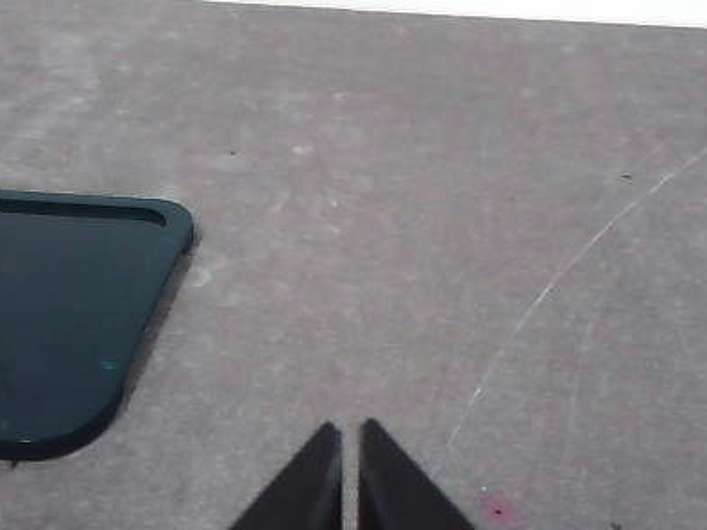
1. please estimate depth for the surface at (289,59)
The surface at (289,59) sits about 59.4 centimeters away.
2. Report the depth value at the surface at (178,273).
Roughly 36.2 centimeters.
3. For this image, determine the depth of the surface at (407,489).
It's roughly 9.8 centimeters from the lens.
